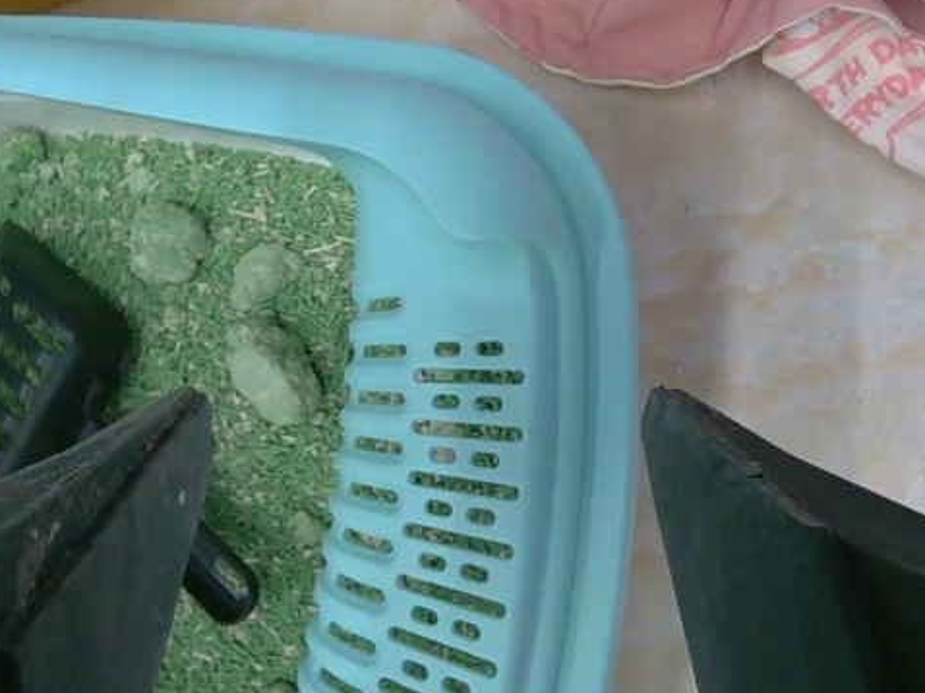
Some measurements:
Operator: By how much, and which way, is the clumps located at (273, 368) off to the side of the gripper? Answer in centimetres. Answer in JSON. Count right as positive.
Robot: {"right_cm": -6.5}
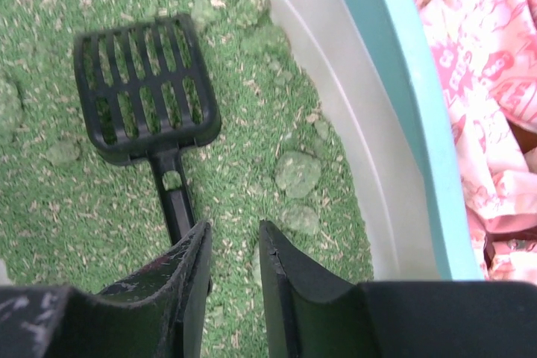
Operator: By how much, and which way, is the black scoop located at (145, 86) off to the side of the gripper? Answer in centimetres. Answer in JSON. Positive means right.
Robot: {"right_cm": -6.9}
